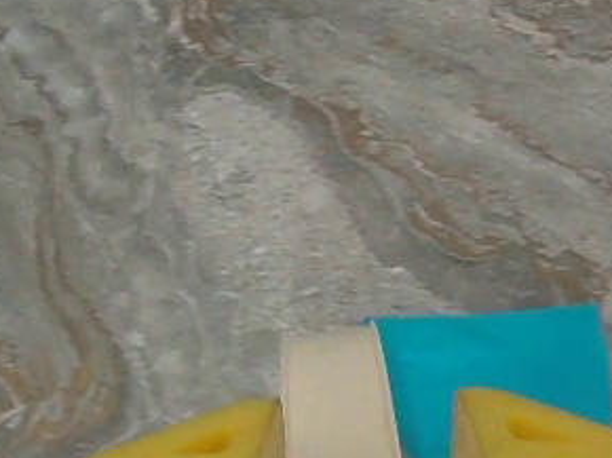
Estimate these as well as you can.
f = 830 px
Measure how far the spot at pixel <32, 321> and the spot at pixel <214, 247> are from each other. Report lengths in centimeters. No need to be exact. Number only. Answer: 6
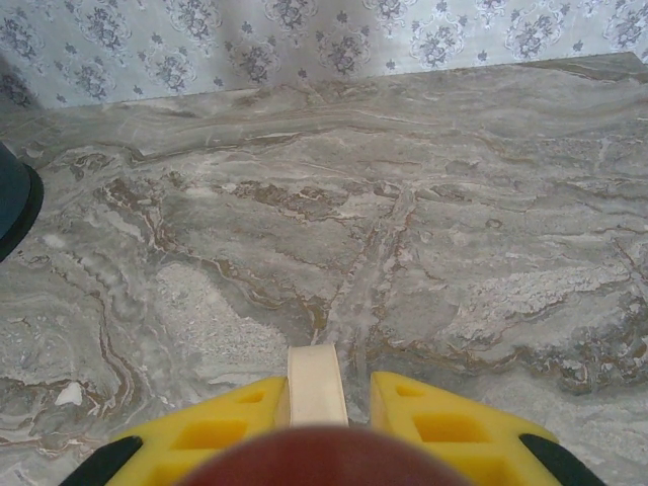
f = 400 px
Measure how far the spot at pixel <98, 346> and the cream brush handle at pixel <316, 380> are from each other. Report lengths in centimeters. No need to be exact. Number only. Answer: 30
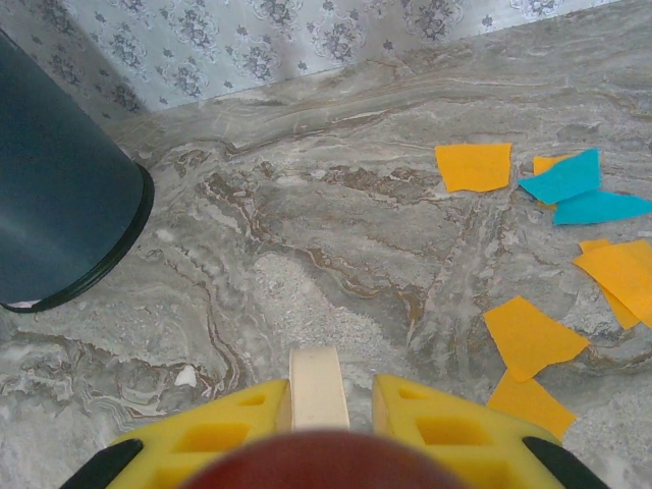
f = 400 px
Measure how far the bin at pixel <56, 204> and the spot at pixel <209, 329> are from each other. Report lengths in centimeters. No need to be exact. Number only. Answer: 20
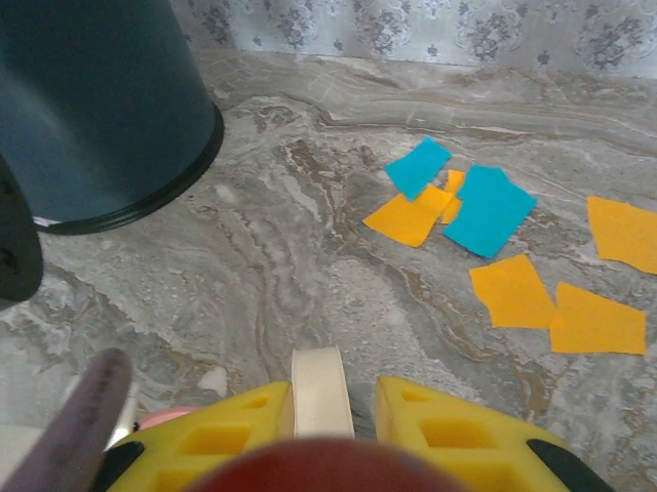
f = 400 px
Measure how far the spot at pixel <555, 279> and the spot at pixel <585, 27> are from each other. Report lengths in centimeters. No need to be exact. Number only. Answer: 27
